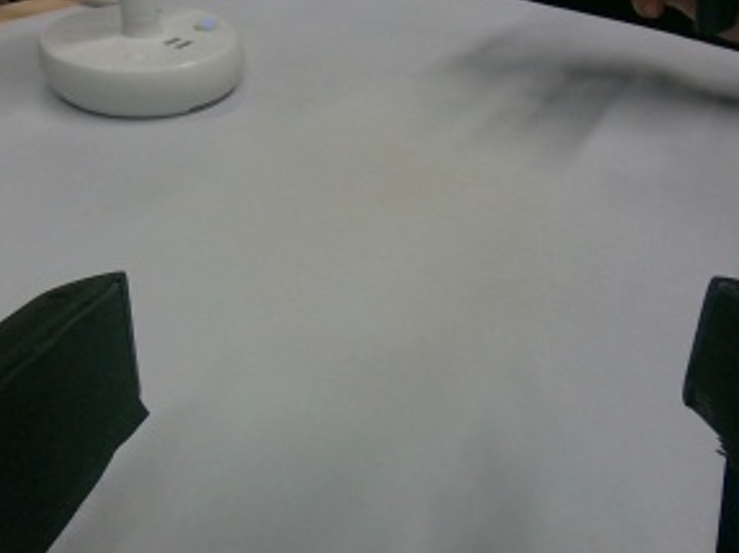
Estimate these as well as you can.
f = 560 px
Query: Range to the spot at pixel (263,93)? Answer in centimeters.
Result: 35.0 cm.
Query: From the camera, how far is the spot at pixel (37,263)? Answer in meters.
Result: 0.220 m.
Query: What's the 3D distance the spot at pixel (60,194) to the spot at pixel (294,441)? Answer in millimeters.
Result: 171 mm.
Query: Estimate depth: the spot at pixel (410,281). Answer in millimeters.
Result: 232 mm.
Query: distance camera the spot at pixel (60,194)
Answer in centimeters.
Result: 25.5 cm.
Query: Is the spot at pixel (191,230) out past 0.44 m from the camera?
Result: No.
